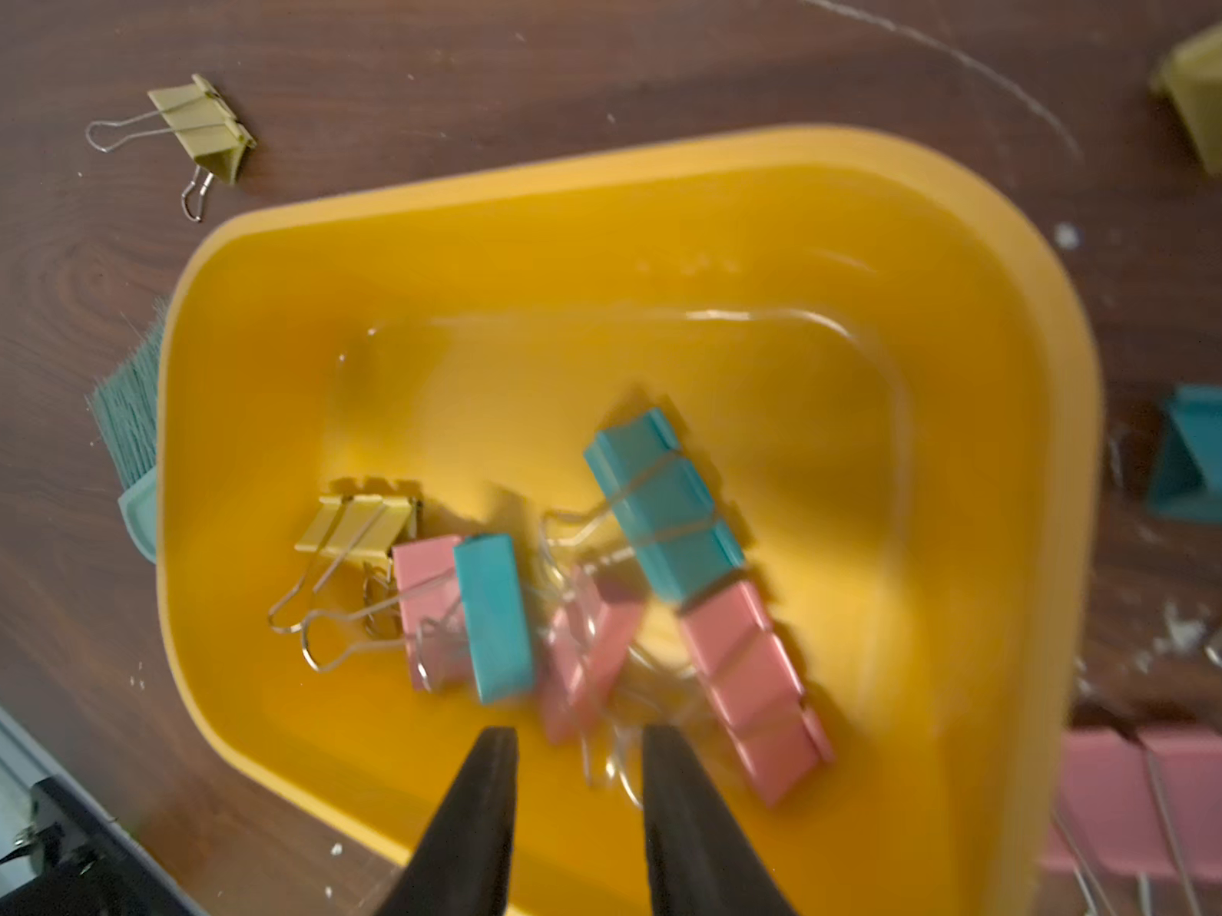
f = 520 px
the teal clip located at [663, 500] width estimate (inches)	1.2
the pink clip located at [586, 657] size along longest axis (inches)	2.2
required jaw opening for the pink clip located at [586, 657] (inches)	1.0
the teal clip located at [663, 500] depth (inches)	6.3
